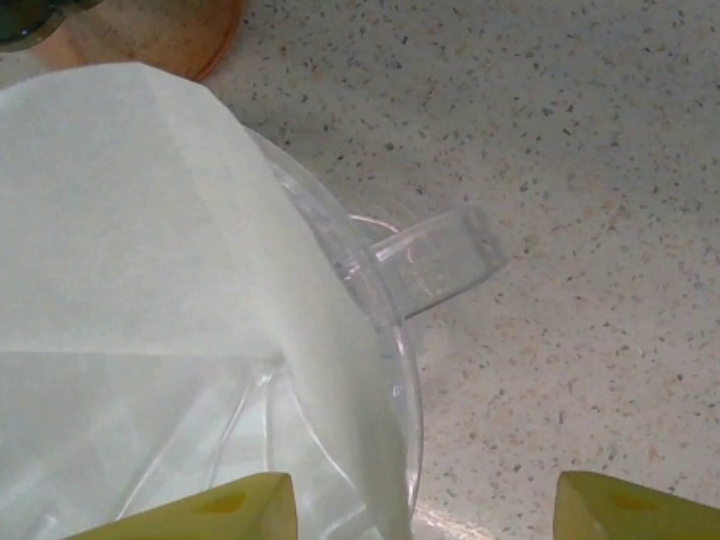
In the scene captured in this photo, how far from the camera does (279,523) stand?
85 millimetres

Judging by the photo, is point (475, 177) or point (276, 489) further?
point (475, 177)

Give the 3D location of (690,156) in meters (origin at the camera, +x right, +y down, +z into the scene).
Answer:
(0.140, -0.048, 0.253)

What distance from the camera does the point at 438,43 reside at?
27.7 centimetres

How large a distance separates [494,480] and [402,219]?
123 mm

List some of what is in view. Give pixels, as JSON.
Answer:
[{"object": "filter", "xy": [78, 250]}]

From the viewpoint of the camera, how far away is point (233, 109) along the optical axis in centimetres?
29.8

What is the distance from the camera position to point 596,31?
26.2 centimetres

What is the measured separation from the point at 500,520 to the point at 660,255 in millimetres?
135

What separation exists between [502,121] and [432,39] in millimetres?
49

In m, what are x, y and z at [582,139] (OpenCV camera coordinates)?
(0.096, -0.057, 0.263)

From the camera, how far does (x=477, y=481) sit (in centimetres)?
27.3

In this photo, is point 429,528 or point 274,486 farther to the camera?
point 429,528

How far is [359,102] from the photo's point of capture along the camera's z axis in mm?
285

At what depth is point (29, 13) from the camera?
21.5 cm

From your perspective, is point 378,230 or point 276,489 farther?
point 378,230

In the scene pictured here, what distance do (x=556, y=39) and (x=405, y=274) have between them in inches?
4.83

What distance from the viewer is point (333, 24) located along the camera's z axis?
288mm
